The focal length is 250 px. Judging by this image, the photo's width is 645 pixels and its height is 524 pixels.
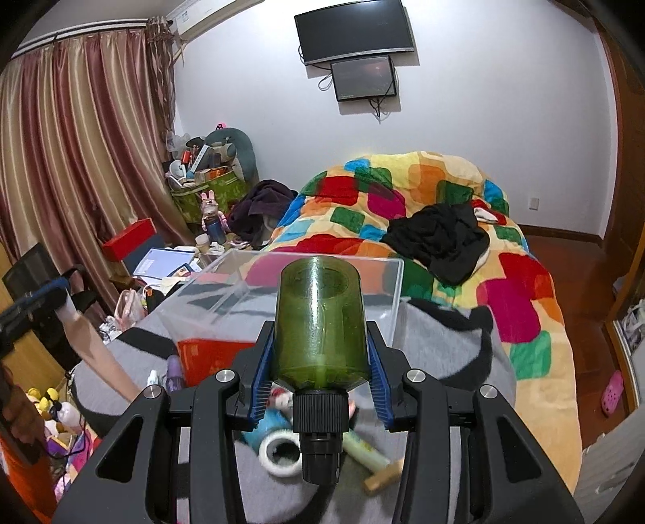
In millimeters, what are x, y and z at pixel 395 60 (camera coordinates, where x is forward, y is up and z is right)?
(1117, 1319, 498)

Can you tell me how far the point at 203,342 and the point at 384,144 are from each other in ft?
5.538

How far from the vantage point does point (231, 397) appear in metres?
0.070

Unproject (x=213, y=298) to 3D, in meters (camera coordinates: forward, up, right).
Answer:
(0.336, -0.045, -0.150)

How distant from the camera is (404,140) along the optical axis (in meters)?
1.448

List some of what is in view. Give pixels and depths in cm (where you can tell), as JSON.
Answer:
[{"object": "purple bottle", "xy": [174, 373], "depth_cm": 22.8}, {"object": "wooden block", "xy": [383, 478]}, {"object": "white tape roll", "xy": [282, 452], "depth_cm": 16.8}, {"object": "clear plastic box", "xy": [383, 262]}, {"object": "colourful blanket", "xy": [444, 190], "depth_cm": 76.0}, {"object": "tube", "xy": [93, 355]}]

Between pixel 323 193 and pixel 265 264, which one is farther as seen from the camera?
pixel 323 193

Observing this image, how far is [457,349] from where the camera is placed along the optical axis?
0.230 meters

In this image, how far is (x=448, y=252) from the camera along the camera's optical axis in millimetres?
597

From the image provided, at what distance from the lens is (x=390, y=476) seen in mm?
124

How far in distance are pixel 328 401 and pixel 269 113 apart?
78.19 inches

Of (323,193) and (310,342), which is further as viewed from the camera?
(323,193)

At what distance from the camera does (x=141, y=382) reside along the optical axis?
0.777 feet

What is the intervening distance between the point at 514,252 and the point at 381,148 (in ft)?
4.233

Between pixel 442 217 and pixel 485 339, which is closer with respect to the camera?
pixel 485 339

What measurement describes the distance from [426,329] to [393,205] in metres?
0.629

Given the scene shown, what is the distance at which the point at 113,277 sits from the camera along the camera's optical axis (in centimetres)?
99.0

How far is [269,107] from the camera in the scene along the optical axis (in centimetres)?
158.0
